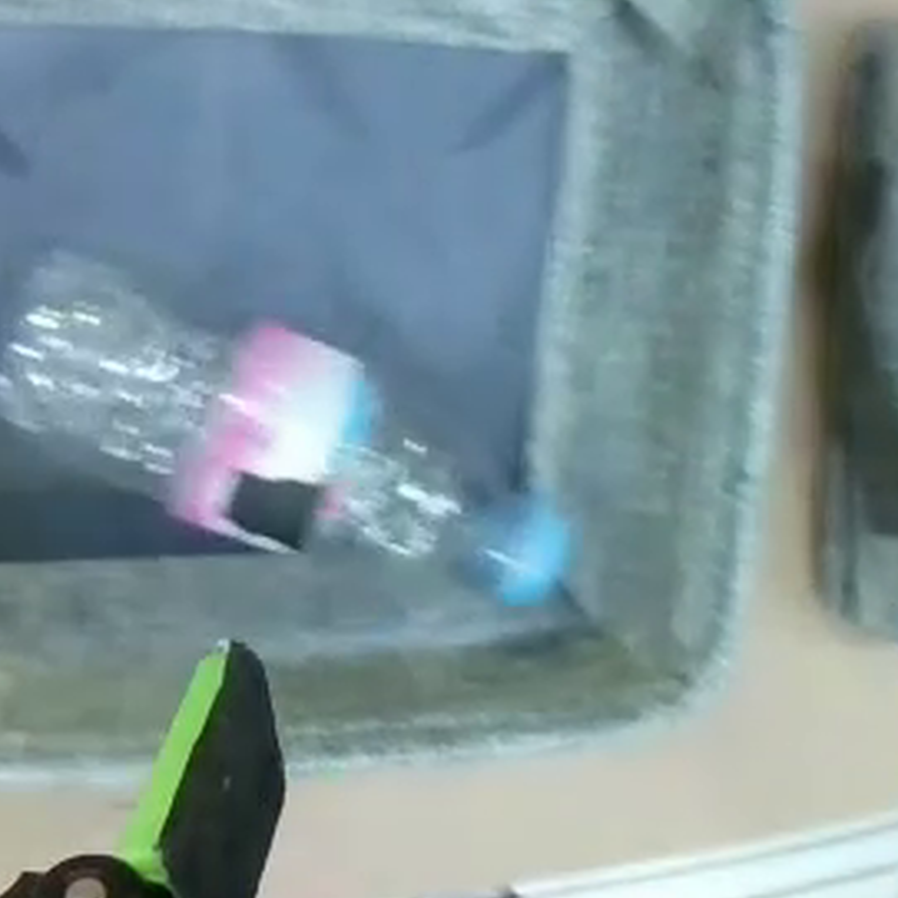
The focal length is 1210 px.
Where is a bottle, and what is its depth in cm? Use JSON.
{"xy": [263, 439], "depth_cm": 30.2}
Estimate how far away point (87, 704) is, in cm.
31.6
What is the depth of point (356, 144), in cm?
34.5
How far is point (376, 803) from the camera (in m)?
0.392
